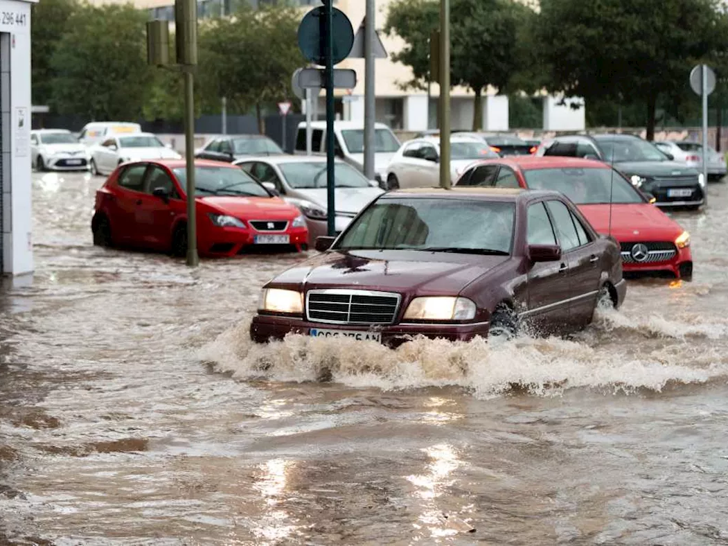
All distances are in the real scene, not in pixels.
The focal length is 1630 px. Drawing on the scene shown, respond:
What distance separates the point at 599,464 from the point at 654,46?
42977mm

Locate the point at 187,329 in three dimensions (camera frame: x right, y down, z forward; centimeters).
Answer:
(-153, 49, 1409)

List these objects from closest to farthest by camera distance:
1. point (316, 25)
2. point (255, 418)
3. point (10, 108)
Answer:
point (255, 418)
point (316, 25)
point (10, 108)

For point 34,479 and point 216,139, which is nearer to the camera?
point 34,479

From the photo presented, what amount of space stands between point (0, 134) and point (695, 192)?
54.9ft

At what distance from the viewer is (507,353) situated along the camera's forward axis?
10.9m

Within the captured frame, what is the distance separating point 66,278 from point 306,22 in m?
5.14

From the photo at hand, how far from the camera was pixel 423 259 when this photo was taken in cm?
1156

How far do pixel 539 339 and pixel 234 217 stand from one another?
33.6ft

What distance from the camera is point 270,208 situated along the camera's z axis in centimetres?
2190

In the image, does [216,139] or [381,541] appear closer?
[381,541]

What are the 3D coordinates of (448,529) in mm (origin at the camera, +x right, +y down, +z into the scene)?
(352, 1067, 6819)

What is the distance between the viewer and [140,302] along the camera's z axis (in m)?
16.3

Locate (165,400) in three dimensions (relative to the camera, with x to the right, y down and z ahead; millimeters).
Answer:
(-1252, 804, 10309)

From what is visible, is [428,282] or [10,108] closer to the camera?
[428,282]

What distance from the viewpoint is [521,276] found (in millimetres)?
11638

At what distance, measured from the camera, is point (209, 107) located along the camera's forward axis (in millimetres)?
76951

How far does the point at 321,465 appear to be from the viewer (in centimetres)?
816

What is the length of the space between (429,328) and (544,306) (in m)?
1.65

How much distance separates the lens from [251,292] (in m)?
17.2

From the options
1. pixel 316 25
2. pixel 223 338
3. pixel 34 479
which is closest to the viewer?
pixel 34 479

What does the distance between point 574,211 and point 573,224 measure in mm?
165

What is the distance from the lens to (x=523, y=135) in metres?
74.4
